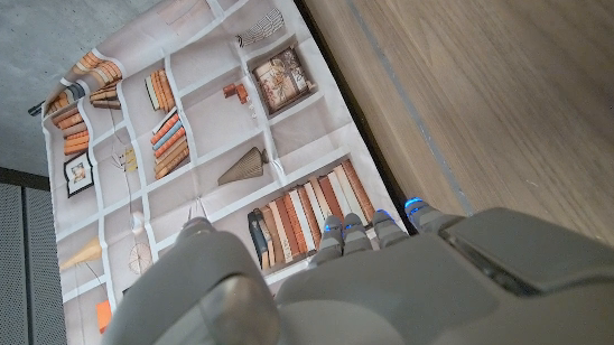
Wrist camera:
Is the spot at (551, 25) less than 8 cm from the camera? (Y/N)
N

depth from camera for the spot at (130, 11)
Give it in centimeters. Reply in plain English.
From where the picture was taken, the spot at (130, 11) is about 83.7 cm away.

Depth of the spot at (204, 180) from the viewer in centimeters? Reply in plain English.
The spot at (204, 180) has a depth from the camera of 59.3 cm.

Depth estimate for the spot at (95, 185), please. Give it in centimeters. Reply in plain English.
Looking through the camera, the spot at (95, 185) is about 65.1 cm away.

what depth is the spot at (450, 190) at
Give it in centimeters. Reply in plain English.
The spot at (450, 190) sits 29.6 cm from the camera.

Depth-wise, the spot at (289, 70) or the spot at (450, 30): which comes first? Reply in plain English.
Checking the spot at (289, 70) against the spot at (450, 30), the one with less depth is the spot at (450, 30).

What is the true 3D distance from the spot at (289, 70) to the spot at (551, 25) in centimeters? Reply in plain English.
The estimated distance from the spot at (551, 25) to the spot at (289, 70) is 54.4 cm.

